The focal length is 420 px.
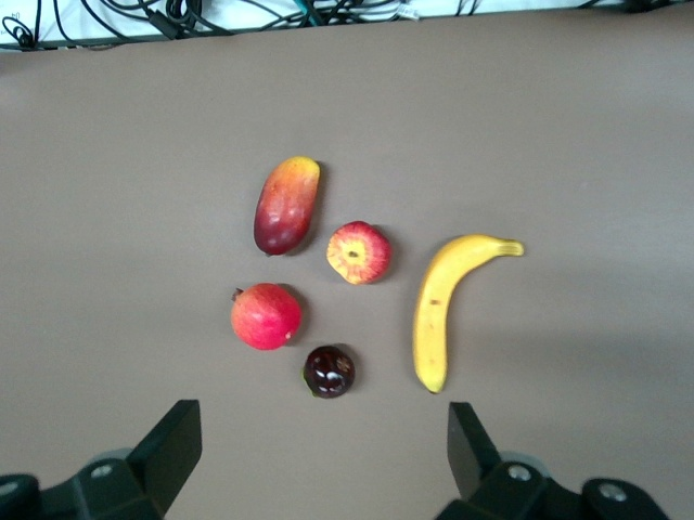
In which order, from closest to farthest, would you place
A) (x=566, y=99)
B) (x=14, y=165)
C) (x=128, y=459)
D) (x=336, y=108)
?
(x=128, y=459) < (x=566, y=99) < (x=336, y=108) < (x=14, y=165)

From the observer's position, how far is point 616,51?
1.455 ft

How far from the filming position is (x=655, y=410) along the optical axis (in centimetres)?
44.6

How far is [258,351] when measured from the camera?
0.543 m

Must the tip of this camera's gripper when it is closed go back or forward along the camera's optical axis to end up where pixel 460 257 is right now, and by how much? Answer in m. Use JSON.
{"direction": "forward", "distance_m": 0.288}

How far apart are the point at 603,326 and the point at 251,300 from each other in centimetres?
38.9

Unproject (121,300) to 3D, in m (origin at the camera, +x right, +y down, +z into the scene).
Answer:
(-0.320, 0.050, 0.586)

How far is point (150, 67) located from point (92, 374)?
1.439 feet

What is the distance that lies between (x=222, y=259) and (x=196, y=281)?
0.048 metres

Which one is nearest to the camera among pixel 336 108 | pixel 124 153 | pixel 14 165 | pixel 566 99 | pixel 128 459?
pixel 128 459

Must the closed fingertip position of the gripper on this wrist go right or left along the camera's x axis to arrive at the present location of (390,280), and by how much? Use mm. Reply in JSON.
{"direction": "right", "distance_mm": 59}

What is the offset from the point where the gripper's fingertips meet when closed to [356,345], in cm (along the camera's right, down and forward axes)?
(1.7, 3.6, 35.1)

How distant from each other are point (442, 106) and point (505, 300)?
23.4 cm

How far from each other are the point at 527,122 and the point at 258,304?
36.2 cm

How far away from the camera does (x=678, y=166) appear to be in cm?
43.4

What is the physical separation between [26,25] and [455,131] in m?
0.623

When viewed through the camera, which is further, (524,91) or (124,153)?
(124,153)

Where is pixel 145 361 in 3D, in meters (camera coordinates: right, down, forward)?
(-0.284, 0.134, 0.581)

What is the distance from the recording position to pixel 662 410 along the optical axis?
44.4 cm

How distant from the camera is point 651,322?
1.457 feet

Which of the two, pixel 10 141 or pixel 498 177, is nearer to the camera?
pixel 498 177

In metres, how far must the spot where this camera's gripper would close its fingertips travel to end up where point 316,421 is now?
0.391

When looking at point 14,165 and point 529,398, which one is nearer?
point 529,398

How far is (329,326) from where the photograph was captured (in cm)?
52.2

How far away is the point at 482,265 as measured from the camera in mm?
480

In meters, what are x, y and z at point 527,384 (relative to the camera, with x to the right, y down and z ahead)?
(0.200, 0.135, 0.473)

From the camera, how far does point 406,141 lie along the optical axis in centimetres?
49.4
